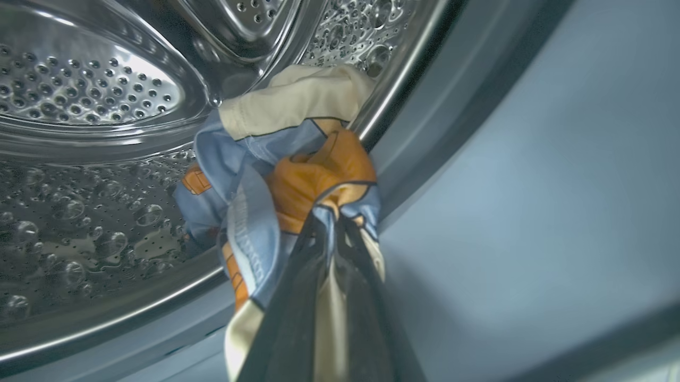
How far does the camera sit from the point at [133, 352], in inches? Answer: 5.0 inches
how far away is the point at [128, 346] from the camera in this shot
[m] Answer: 0.127 meters
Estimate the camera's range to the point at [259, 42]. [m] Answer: 0.325 meters
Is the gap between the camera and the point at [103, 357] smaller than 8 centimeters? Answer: No
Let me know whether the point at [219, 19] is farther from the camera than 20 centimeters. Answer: Yes
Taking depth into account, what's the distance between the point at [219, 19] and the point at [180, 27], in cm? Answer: 4.3 centimeters
